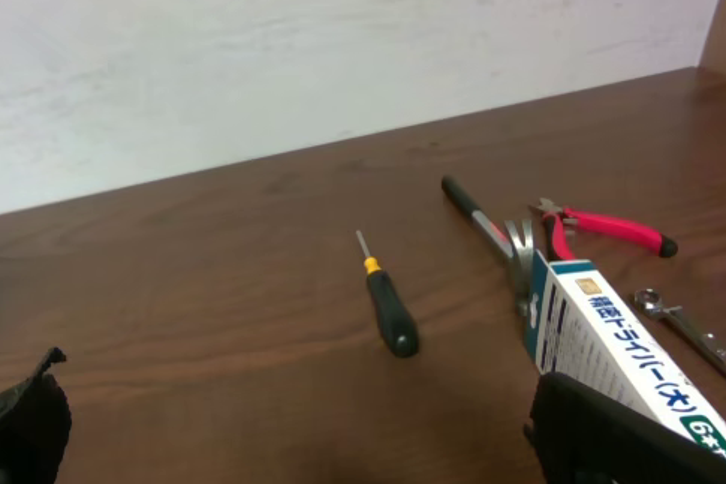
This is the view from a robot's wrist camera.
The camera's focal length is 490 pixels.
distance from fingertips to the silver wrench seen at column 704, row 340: 29.4 centimeters
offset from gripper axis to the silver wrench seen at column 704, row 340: 23.1 centimeters to the right, 9.6 centimeters down
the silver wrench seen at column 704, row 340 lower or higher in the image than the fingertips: higher
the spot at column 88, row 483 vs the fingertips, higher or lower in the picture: lower
